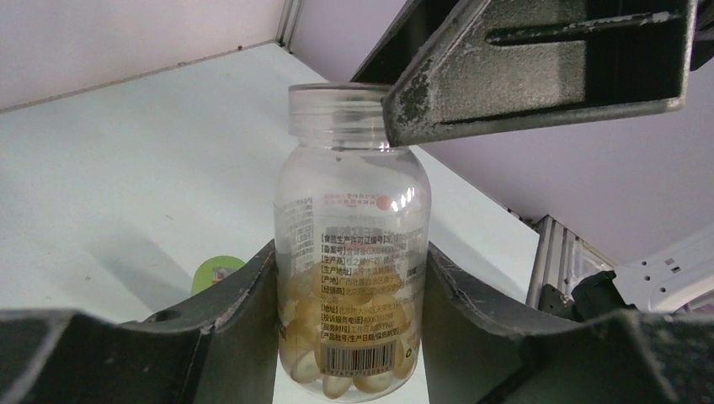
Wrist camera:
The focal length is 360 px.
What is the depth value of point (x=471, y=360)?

7.8 cm

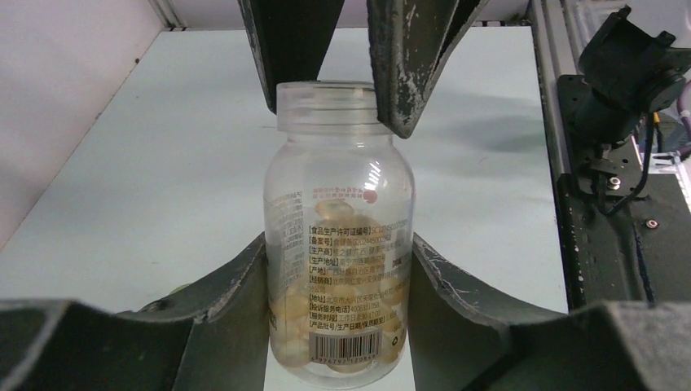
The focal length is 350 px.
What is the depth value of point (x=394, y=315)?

11.0 cm

